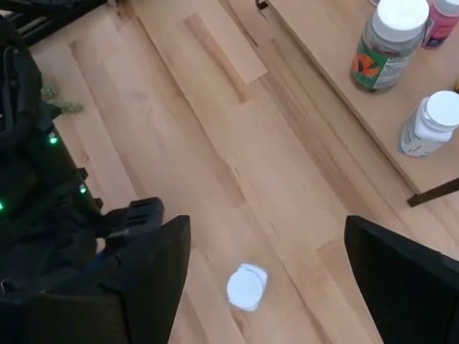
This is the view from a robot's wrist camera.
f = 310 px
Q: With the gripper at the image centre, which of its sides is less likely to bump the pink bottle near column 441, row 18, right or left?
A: left
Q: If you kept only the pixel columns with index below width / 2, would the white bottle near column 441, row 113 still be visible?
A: no
